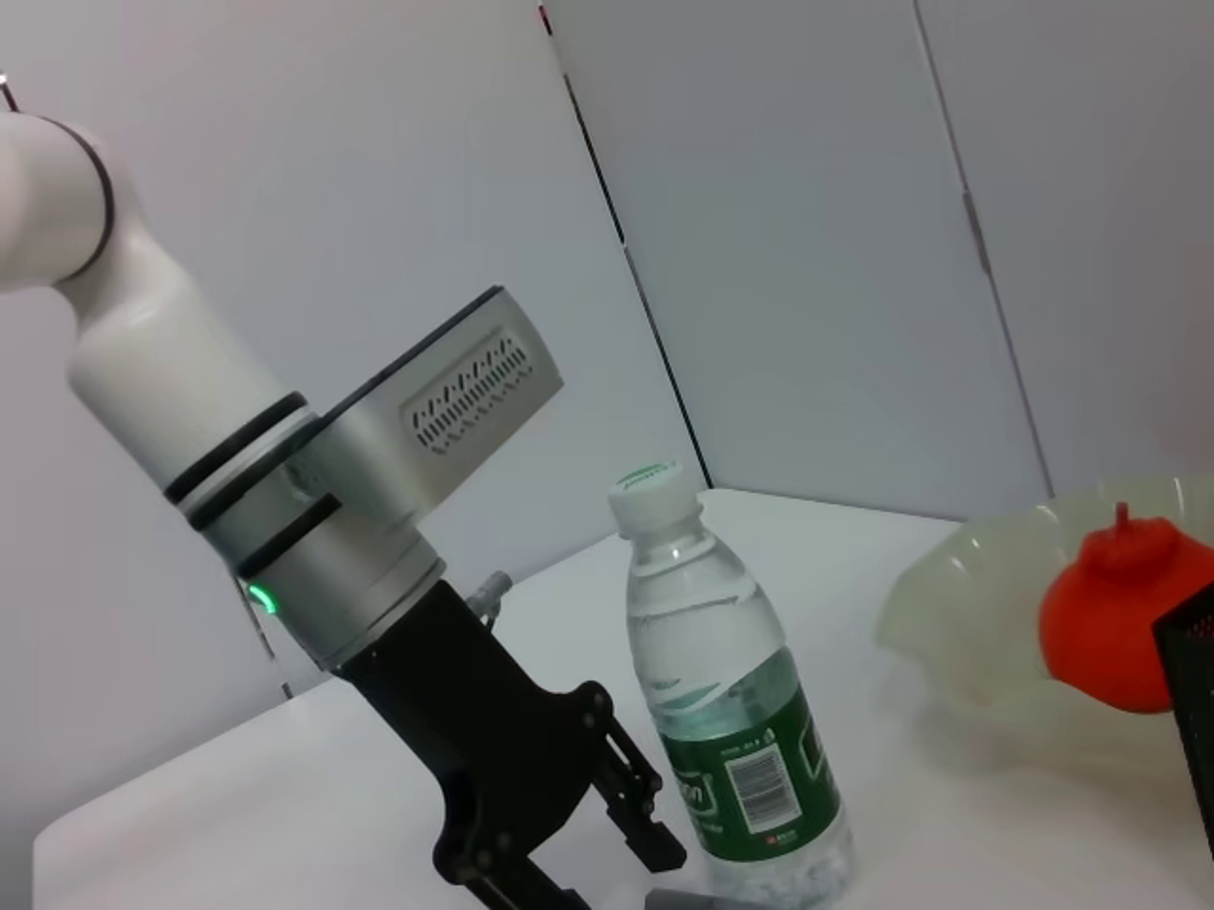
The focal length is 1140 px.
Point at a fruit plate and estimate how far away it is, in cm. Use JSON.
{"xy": [958, 615], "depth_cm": 55.5}
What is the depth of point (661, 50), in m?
0.829
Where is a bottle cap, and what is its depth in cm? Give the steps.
Location: (655, 497)
Endpoints: (614, 510), (695, 484)
Size in pixels = sqrt((695 - 614)**2 + (510 - 484)**2) = 85 px
True size ~ 3.2 cm
Distance from the camera = focal length * true size / size in pixels = 1140 * 3.2 / 85 = 42.9 cm
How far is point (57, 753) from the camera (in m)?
0.839
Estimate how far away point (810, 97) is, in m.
0.714
